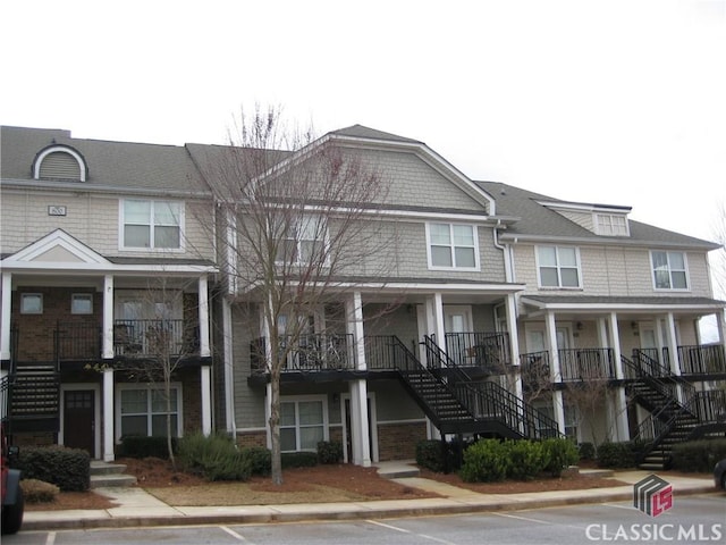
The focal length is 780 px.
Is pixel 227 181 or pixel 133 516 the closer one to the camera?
pixel 133 516

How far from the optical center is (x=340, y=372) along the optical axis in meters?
22.1

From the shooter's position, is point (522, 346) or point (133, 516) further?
point (522, 346)

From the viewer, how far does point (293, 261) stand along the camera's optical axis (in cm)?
1811

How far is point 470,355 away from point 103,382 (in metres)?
11.2

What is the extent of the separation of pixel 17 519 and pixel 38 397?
7.90 metres

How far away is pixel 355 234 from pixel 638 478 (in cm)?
1044

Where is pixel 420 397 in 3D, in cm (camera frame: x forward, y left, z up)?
(2216, -163, -357)

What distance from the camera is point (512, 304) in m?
25.3

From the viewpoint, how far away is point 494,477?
778 inches

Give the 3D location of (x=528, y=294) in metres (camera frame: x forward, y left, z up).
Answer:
(27.38, -5.80, -0.78)

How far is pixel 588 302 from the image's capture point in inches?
1062

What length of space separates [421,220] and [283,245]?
7.72m

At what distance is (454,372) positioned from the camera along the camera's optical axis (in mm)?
23391

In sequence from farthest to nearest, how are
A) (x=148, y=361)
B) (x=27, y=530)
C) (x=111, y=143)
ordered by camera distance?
(x=111, y=143), (x=148, y=361), (x=27, y=530)

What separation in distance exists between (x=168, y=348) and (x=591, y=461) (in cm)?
1406

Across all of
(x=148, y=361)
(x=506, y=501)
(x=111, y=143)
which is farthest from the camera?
(x=111, y=143)

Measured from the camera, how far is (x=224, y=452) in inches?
755

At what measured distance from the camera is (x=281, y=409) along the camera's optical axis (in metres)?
23.6

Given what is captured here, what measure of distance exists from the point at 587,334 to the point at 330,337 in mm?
11343

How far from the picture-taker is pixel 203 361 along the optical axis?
21.5m

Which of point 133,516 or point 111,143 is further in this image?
point 111,143

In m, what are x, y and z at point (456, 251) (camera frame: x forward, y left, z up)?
(26.33, -3.17, 0.71)
